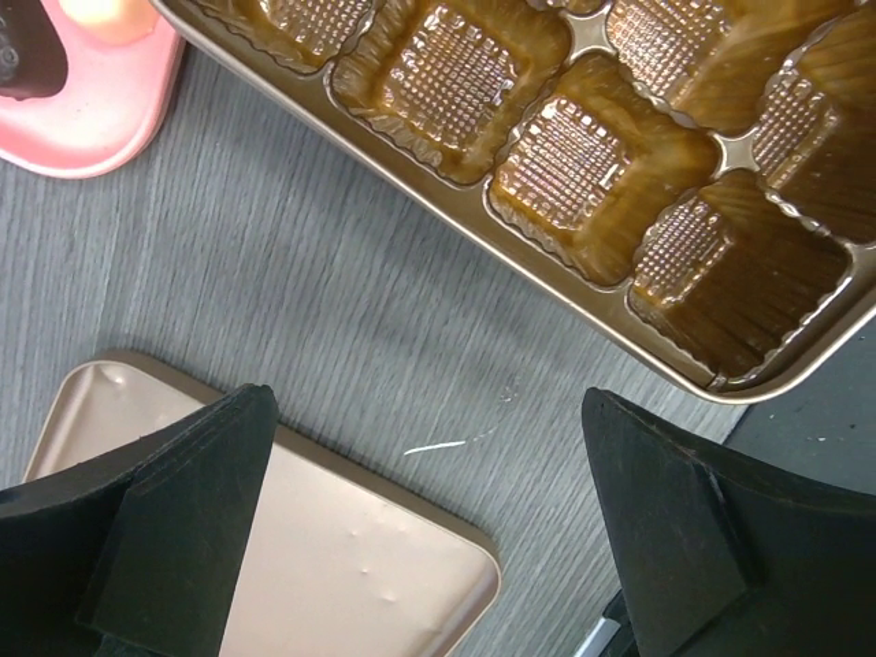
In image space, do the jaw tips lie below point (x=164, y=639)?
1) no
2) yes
1
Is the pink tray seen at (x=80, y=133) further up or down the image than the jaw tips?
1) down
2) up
2
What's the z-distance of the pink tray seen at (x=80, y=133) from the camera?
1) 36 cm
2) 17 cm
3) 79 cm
2
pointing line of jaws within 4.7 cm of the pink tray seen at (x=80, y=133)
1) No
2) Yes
1
